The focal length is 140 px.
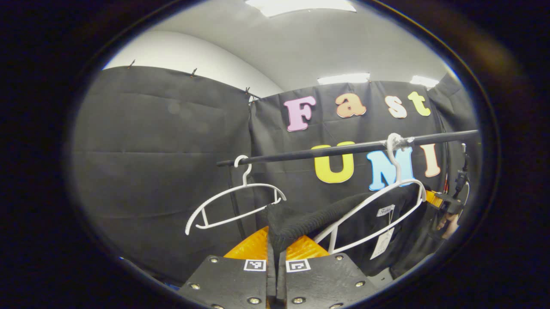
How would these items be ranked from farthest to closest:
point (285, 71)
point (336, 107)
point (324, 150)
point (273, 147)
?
point (285, 71) > point (273, 147) > point (336, 107) > point (324, 150)

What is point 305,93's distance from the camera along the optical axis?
43.60 inches

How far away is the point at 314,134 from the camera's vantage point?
107.7cm

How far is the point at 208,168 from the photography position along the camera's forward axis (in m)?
0.849

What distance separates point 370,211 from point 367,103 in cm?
111.5

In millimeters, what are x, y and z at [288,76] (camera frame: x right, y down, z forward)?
(308, -2051, 2593)

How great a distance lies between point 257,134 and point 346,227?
120.2cm

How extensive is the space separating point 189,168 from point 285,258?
855mm

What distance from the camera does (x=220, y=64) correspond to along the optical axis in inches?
53.68

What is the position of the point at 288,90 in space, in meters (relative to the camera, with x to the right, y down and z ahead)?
(0.387, -2.010, 3.252)

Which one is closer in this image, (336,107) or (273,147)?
(336,107)

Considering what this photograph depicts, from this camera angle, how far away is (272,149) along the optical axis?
3.967 feet

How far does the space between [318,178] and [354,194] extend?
1.052 ft

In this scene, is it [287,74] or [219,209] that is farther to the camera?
[287,74]

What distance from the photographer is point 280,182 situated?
112.3 centimetres

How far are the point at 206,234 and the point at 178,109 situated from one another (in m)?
0.963

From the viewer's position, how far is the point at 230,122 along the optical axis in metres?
1.102

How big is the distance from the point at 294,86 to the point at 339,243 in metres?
3.665

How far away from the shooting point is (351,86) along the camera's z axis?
2.955 feet

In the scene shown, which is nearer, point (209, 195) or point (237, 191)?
point (209, 195)

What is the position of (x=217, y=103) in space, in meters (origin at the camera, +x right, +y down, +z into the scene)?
(-0.474, -0.503, 0.986)

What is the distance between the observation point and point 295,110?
1154 mm

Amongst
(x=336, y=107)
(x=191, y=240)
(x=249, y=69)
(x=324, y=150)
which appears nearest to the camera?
(x=324, y=150)
